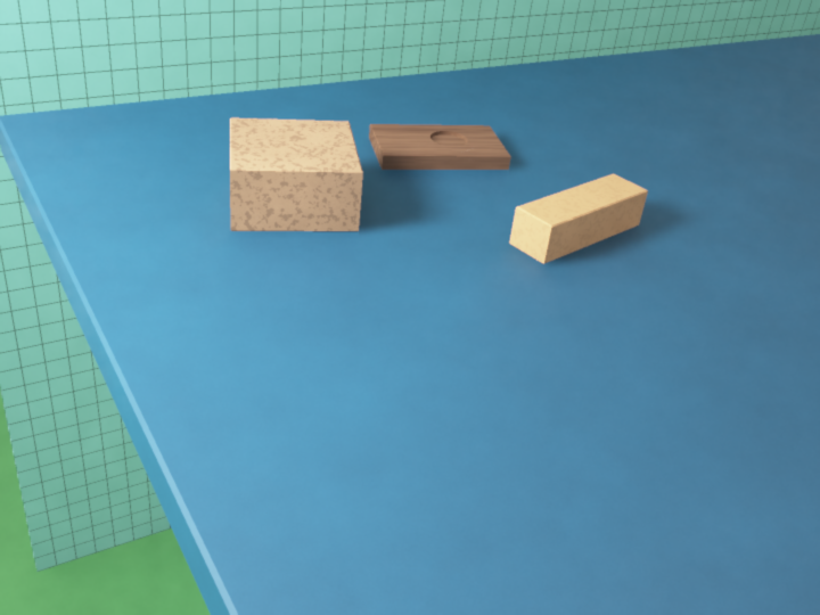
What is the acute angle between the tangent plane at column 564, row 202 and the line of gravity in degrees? 90
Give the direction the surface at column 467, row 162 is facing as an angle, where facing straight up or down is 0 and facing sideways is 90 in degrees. 89
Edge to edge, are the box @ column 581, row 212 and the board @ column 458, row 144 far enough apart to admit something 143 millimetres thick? No
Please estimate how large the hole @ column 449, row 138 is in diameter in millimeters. 28
